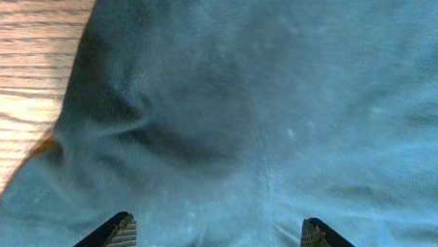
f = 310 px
(1) Give the straight-line distance between the T-shirt at (316, 89) and the tool tip. (in centimeters)
Solution: About 7.5 cm
